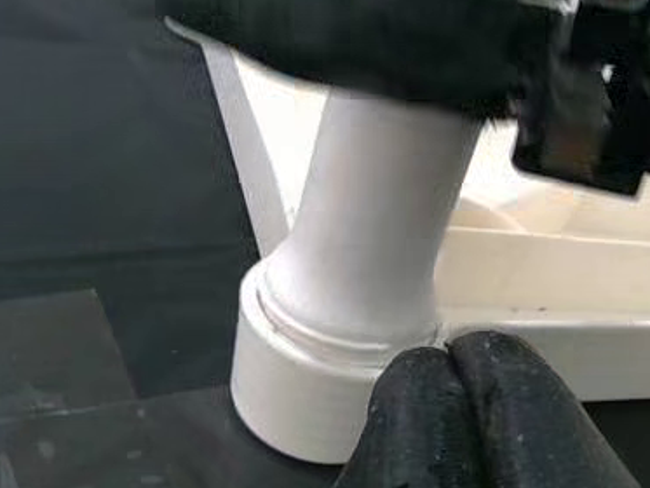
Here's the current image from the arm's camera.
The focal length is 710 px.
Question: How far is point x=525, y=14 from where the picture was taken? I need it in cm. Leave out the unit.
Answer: 10.0

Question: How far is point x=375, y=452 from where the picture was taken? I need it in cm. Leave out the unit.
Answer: 6.8

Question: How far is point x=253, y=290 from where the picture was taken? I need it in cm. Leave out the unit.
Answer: 17.3

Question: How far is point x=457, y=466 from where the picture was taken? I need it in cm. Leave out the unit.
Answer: 6.4

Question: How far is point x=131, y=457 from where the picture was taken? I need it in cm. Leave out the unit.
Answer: 16.7

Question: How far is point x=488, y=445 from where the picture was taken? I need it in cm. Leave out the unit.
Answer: 6.6

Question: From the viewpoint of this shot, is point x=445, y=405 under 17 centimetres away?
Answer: yep

